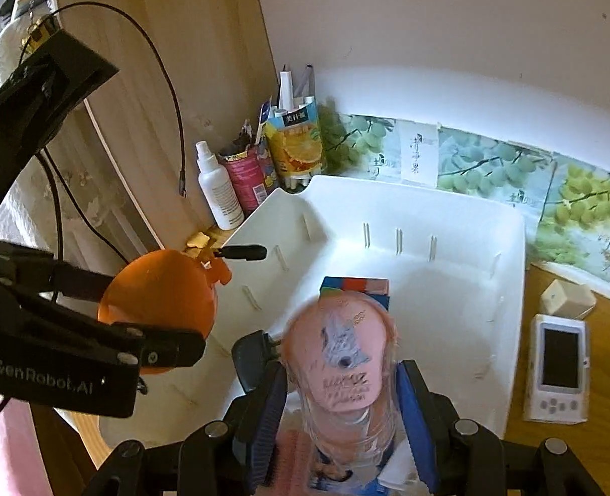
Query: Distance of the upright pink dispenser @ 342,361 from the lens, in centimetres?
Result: 11 cm
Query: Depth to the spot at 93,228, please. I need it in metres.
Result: 0.36 m
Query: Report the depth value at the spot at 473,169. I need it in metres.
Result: 0.36 m
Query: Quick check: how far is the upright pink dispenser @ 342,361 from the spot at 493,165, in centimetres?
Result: 35 cm
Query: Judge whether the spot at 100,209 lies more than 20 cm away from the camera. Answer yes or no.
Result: Yes
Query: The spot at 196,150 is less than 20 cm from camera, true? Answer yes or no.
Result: No
